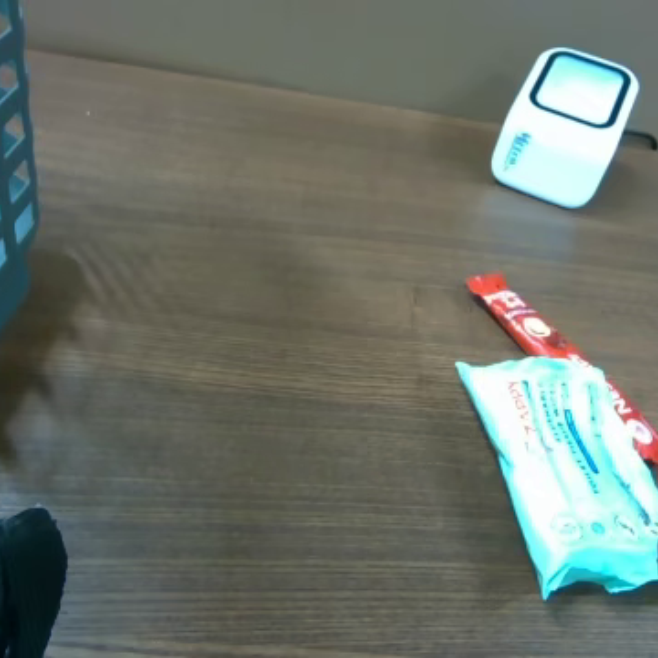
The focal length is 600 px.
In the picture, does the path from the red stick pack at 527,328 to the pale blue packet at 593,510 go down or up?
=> down
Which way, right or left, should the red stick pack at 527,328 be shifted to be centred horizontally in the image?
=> left
